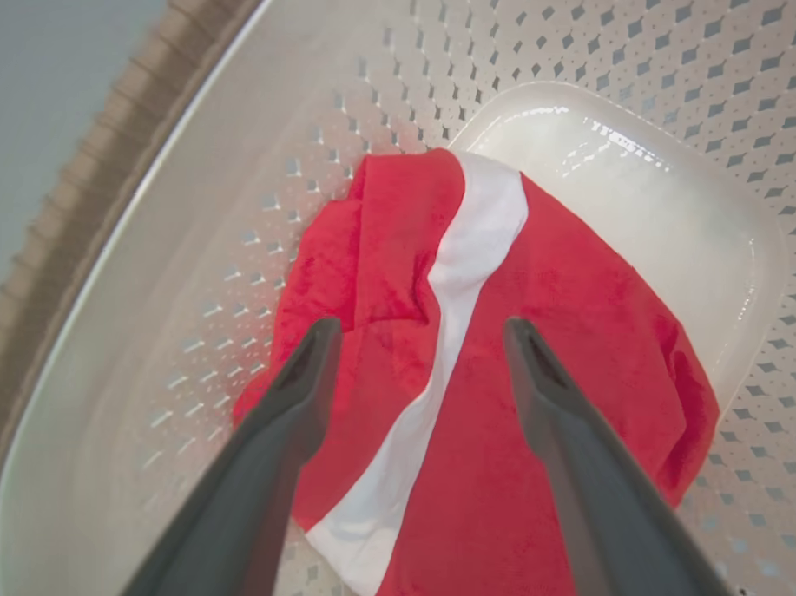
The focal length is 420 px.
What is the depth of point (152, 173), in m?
0.100
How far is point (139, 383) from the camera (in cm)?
13.3
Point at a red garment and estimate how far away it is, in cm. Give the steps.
Position in the image: (447, 231)
Opposite edges: (318, 550), (603, 243)
Span in the image = √((603 − 318)² + (550 − 243)²) = 419 px
Real span ≈ 17.5 cm
Depth = focal length × real span / span in the image = 420 × 17.5 / 419 = 17.5 cm
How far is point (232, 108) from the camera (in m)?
0.109
